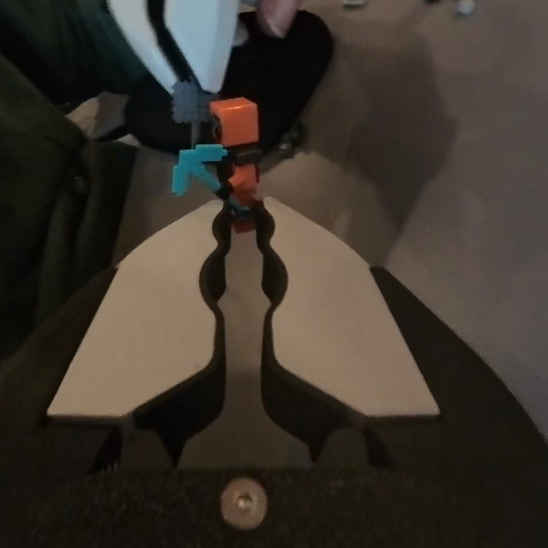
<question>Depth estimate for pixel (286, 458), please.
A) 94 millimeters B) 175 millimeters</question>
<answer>B)</answer>
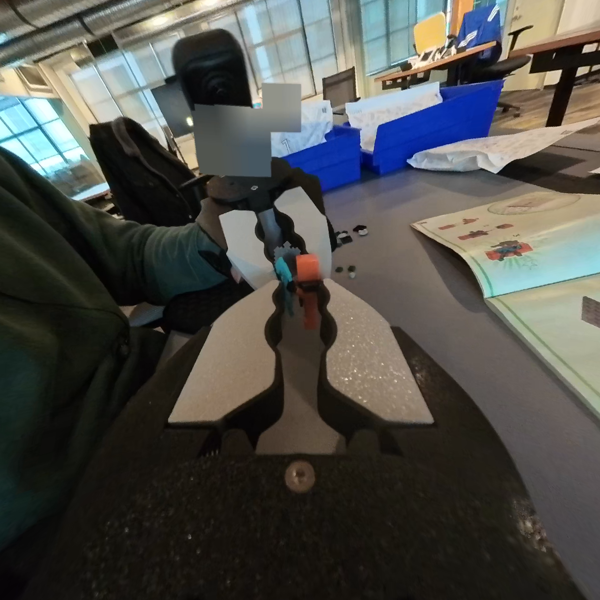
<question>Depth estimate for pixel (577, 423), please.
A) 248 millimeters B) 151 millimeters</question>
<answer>B)</answer>
